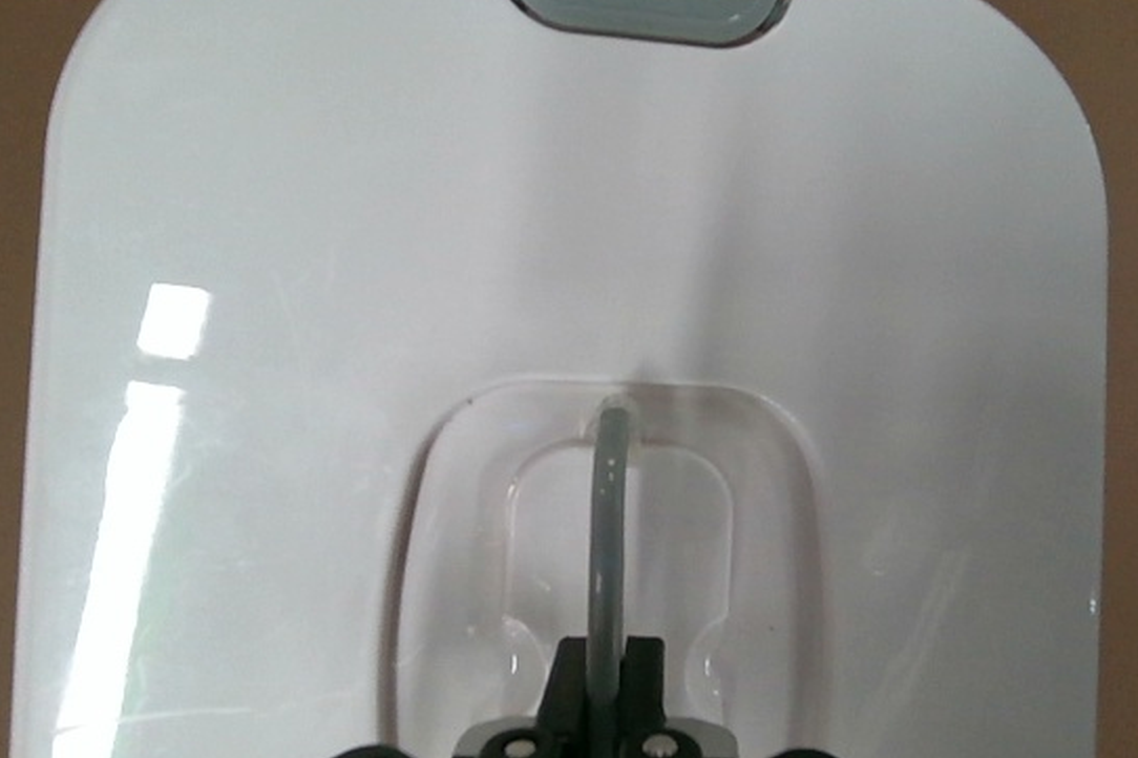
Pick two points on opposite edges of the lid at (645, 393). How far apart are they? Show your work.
Actual size: about 23.3 cm
Edges: (33, 384), (1104, 400)
Size in pixels = sqrt((1104 - 33)^2 + (400 - 384)^2) = 1071 px
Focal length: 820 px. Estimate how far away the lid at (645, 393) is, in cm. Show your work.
Distance = focal length * actual size / size in pixels = 820 * 23.3 / 1071 = 17.8 cm
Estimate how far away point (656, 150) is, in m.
0.190
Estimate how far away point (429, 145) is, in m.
0.181
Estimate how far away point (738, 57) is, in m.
0.186
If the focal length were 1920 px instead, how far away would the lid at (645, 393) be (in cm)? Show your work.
Distance = focal length * actual size / size in pixels = 1920 * 23.3 / 1071 = 41.8 cm
